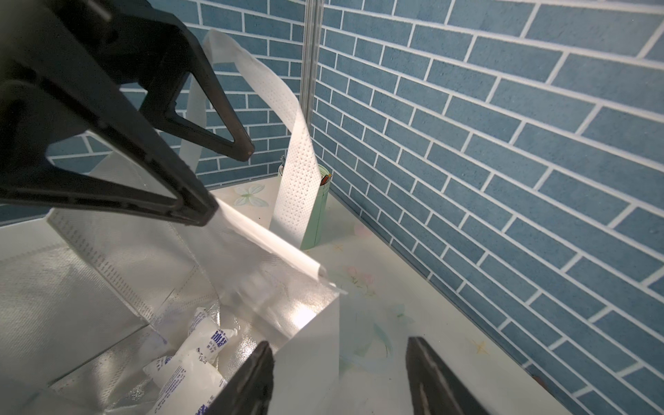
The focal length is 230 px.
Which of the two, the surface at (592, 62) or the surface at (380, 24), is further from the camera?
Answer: The surface at (380, 24).
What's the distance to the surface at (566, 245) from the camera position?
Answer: 0.35 m.
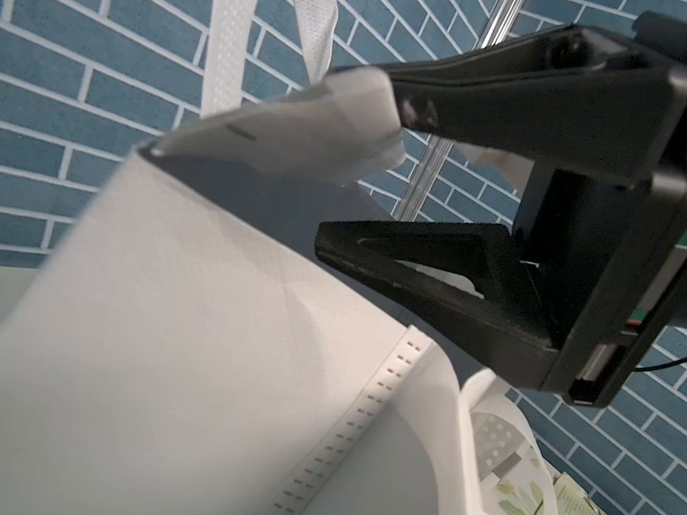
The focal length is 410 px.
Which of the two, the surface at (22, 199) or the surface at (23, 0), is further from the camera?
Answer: The surface at (22, 199).
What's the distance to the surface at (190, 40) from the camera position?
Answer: 0.54 m.
